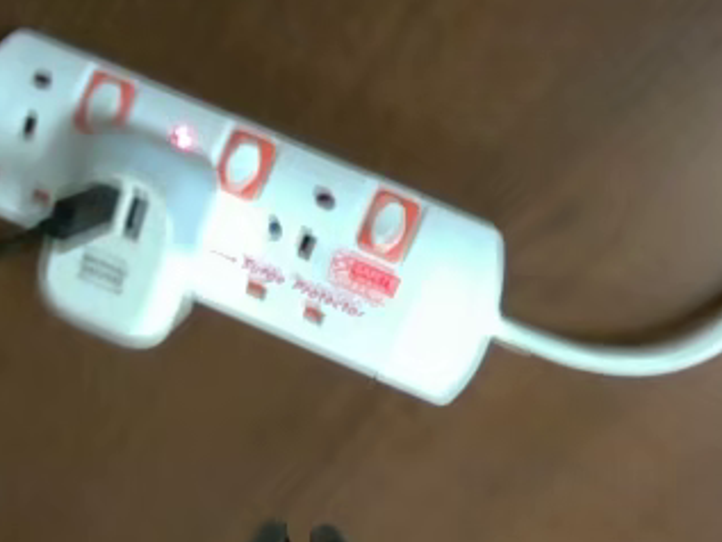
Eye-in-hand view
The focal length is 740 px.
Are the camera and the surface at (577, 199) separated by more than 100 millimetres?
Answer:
Yes
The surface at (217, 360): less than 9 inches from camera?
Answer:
No
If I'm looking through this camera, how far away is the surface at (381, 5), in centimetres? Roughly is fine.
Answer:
It's about 26 centimetres away.
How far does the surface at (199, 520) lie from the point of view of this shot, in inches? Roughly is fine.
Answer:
That's 12 inches.
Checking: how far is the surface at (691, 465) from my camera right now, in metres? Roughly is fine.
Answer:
About 0.29 metres.
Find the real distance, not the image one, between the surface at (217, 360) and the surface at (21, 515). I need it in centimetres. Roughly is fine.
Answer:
Looks like 13 centimetres.
